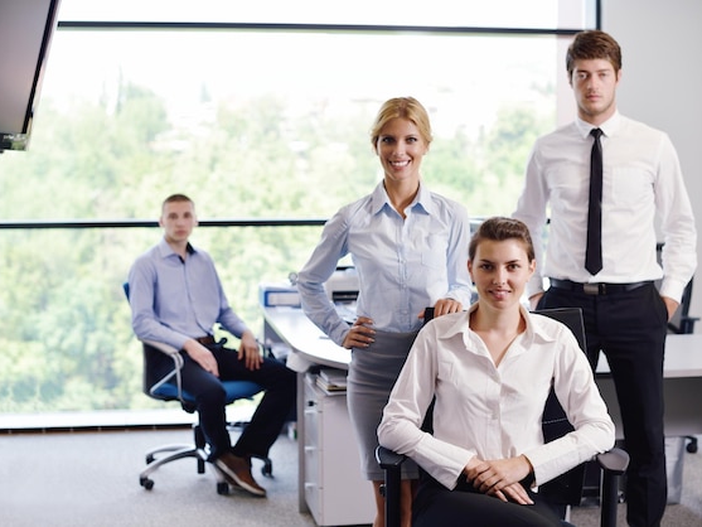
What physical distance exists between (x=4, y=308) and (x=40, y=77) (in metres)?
3.62

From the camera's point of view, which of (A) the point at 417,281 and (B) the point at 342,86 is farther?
(B) the point at 342,86

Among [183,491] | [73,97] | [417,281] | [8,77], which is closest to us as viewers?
[8,77]

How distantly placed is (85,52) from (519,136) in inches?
96.1

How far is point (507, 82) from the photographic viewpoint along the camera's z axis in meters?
6.23

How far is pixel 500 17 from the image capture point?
243 inches

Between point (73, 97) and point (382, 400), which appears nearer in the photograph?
point (382, 400)

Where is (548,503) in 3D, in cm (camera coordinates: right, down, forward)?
(50, 61, 278)

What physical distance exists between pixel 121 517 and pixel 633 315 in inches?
86.2

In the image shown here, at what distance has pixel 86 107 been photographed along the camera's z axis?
5816 millimetres

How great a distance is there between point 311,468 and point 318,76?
2.57 meters

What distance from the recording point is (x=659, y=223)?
239 inches

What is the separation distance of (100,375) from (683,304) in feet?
10.2

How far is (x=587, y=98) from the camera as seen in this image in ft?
11.1

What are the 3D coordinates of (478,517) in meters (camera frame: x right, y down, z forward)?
(0.30, 0.60, 2.59)

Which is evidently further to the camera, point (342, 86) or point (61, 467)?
point (342, 86)

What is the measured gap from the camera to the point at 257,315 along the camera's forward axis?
605 centimetres

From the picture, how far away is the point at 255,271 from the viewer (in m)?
6.04

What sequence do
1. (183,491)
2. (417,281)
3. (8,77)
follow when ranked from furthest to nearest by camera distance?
1. (183,491)
2. (417,281)
3. (8,77)

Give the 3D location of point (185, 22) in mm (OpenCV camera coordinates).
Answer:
(-878, -1284, 5853)

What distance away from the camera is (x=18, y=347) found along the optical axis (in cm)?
589

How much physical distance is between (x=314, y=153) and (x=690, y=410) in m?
2.64

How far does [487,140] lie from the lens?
6.23 m
